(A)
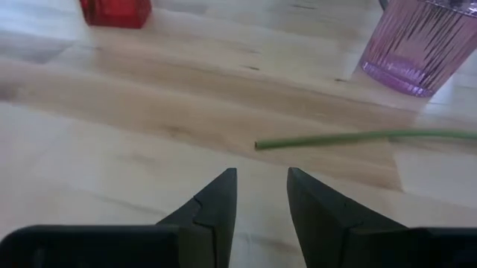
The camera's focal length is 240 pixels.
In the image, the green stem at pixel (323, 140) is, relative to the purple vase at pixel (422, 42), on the left.
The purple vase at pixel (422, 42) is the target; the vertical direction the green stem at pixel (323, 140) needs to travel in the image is up.
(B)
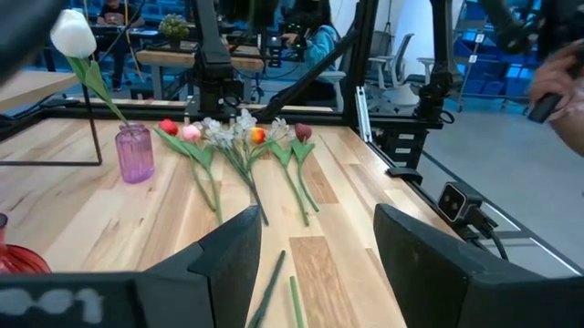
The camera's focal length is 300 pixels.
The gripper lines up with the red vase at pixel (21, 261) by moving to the left.
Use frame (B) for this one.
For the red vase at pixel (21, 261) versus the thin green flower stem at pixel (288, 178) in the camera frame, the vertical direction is down.
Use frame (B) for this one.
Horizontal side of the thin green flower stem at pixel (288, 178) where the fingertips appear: right
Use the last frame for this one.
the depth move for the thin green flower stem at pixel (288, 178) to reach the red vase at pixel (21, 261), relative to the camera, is closer
